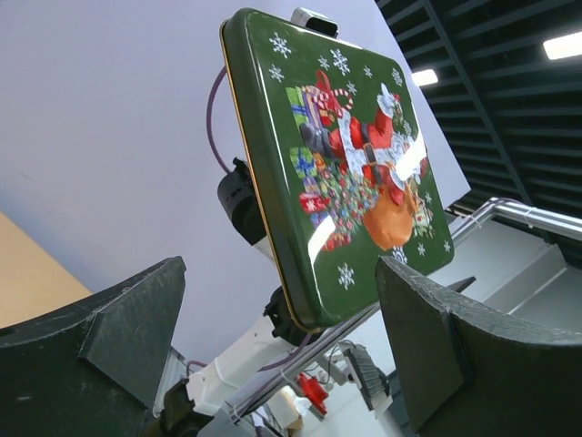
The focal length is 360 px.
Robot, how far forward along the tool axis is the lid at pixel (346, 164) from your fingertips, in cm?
approximately 6.9 cm
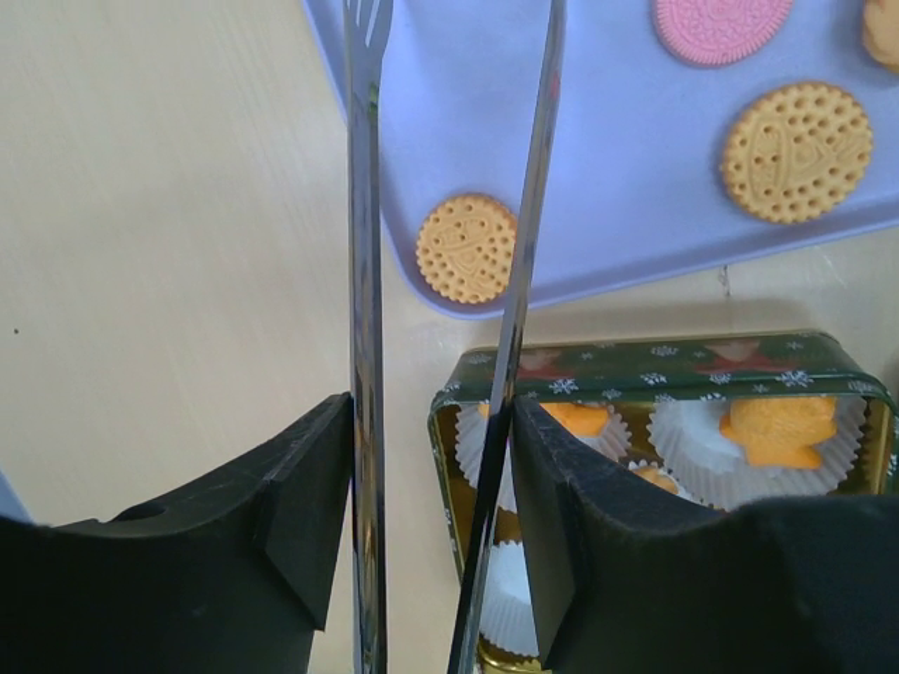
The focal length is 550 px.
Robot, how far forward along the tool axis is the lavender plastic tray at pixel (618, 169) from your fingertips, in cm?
approximately 11.2 cm
